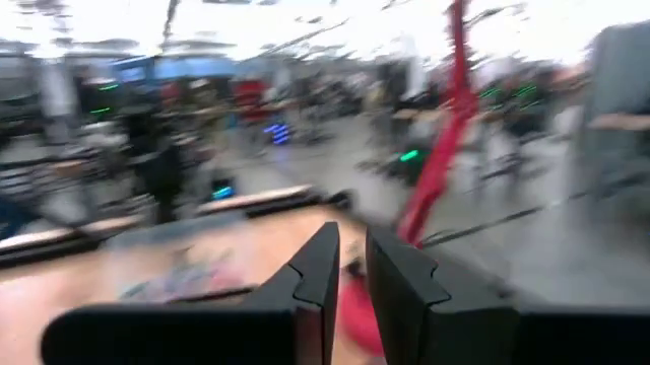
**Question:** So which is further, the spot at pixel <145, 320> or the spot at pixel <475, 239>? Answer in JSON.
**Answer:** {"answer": "spot at pixel <475, 239>"}

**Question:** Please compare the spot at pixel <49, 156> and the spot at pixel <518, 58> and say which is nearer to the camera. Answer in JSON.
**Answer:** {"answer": "spot at pixel <49, 156>"}

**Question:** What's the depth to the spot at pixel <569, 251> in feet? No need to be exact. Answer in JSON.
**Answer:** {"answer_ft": 7}

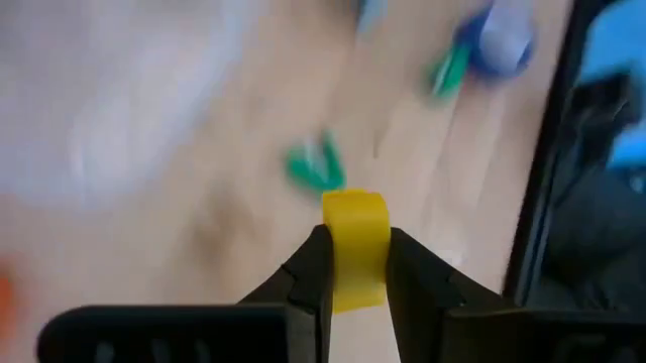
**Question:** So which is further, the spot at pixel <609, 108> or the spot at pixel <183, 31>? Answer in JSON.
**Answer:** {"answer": "spot at pixel <609, 108>"}

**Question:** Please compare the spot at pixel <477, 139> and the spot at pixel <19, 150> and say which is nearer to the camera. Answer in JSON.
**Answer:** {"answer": "spot at pixel <19, 150>"}

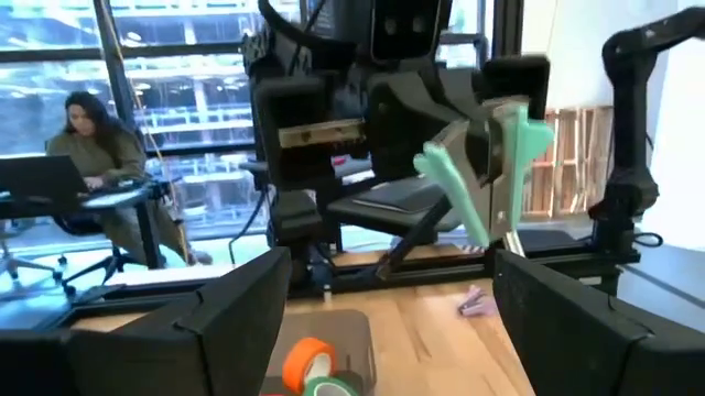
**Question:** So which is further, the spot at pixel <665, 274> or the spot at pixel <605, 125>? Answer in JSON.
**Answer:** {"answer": "spot at pixel <605, 125>"}

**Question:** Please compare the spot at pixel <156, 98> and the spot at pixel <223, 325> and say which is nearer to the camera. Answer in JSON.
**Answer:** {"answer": "spot at pixel <223, 325>"}

